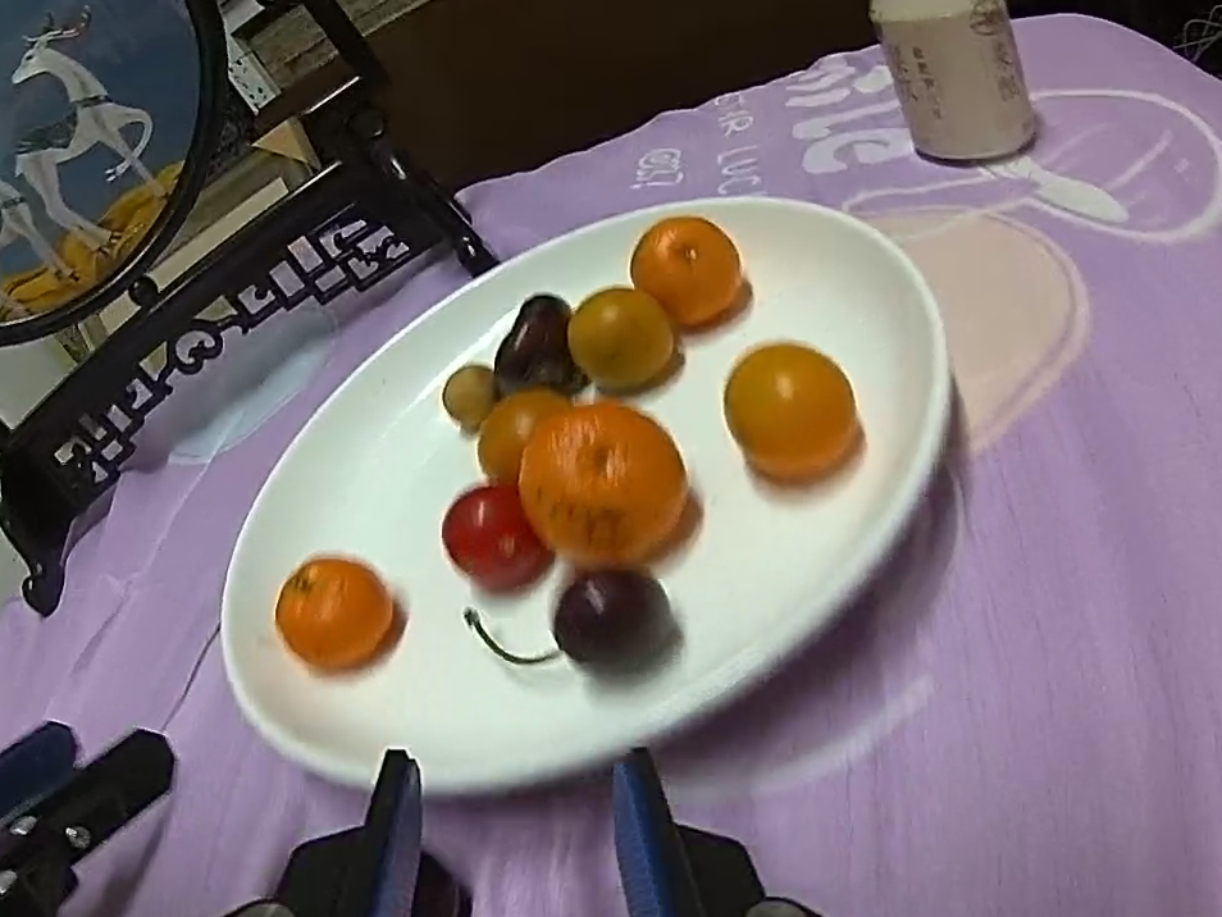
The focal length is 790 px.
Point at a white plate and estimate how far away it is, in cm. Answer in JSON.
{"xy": [366, 482], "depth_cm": 32.2}
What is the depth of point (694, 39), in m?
0.84
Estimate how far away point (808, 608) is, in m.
0.15
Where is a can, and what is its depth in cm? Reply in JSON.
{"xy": [943, 18], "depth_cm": 23.0}
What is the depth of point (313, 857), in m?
0.09
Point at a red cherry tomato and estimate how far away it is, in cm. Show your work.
Position in the image: (487, 533)
Endpoints: (466, 492), (518, 588)
Apparent size = √((518 - 466)² + (588 - 492)²) = 109 px
Real size ≈ 3.2 cm
Depth = focal length · real size / apparent size = 790 · 3.2 / 109 = 23.2 cm
